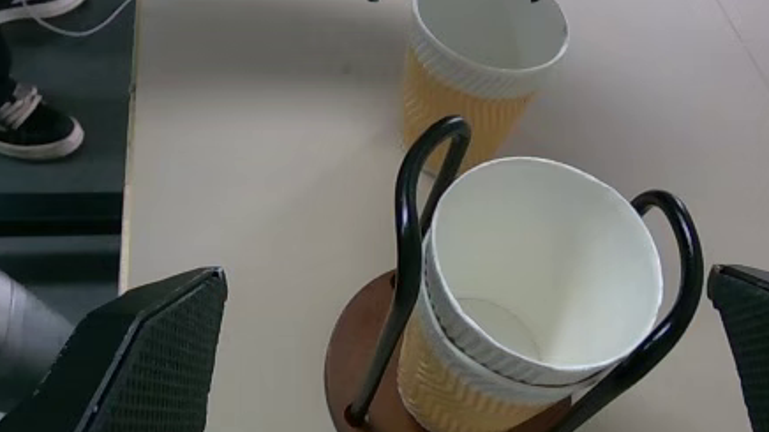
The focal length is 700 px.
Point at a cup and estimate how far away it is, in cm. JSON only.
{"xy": [484, 46], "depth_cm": 33.9}
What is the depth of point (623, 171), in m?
0.385
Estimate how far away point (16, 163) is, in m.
1.212
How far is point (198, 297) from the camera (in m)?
0.092
